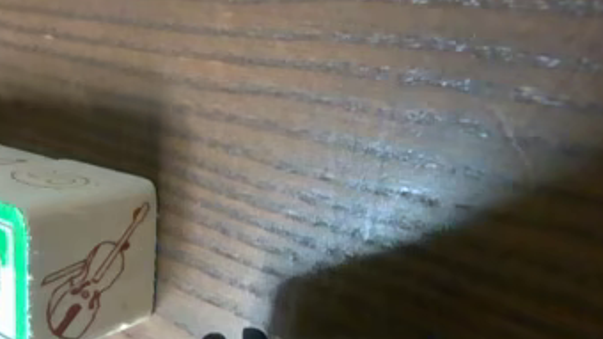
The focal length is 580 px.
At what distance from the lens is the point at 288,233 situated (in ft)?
0.319

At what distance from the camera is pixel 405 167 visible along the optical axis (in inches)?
3.37

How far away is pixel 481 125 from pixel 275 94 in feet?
0.108

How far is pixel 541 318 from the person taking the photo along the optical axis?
0.079m

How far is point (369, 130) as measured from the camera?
0.088 meters

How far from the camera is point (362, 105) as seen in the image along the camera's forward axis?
8.8 cm

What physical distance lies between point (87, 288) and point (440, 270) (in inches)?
2.36

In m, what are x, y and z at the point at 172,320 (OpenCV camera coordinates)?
(-0.026, 0.030, 0.114)

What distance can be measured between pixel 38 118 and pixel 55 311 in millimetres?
54

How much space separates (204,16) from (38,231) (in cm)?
4.6

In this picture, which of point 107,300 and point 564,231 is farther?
point 107,300

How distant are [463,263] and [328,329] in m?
0.025

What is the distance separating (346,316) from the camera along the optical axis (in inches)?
3.69

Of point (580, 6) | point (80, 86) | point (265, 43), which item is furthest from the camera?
point (80, 86)

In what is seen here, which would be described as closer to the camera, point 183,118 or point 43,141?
point 183,118

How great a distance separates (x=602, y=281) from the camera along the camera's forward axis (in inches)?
2.96

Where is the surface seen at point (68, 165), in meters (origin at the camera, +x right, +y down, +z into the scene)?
(-0.050, -0.001, 0.117)

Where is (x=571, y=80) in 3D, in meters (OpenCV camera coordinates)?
(0.032, -0.011, 0.074)

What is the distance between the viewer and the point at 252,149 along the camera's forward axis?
9.9 centimetres

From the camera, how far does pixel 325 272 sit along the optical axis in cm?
9.5

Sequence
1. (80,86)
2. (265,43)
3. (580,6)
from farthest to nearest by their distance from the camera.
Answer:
(80,86) → (265,43) → (580,6)
